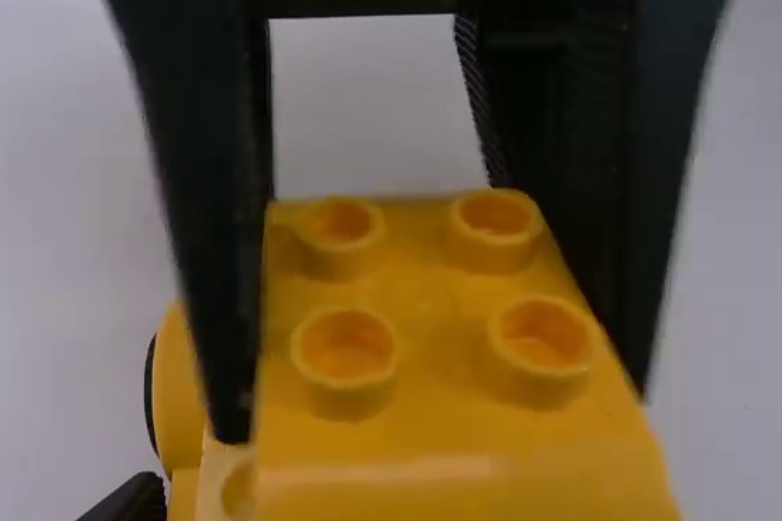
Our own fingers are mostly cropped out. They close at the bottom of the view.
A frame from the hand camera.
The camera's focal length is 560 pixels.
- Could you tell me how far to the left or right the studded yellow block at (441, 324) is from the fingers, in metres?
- right by 0.009 metres
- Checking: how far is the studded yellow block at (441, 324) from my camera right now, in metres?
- 0.054 metres
